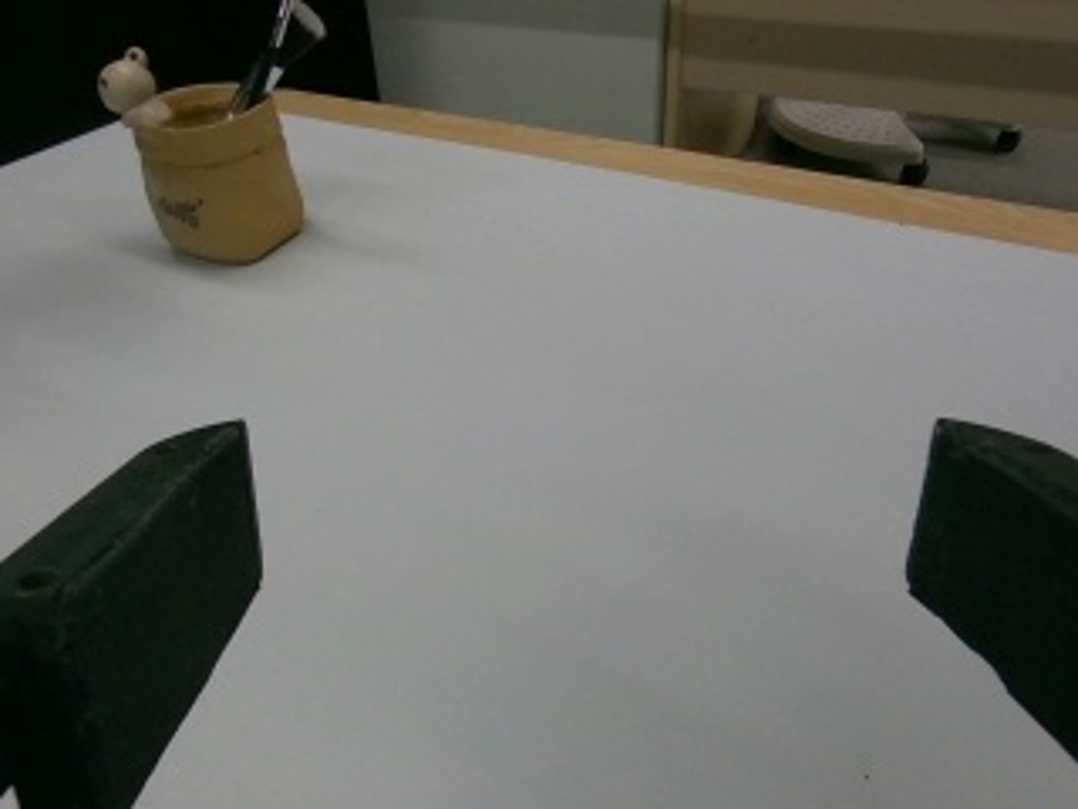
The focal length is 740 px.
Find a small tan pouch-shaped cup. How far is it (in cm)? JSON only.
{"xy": [224, 193], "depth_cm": 38.1}
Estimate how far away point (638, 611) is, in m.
0.220
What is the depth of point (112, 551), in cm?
6.4
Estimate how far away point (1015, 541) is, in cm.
8.2
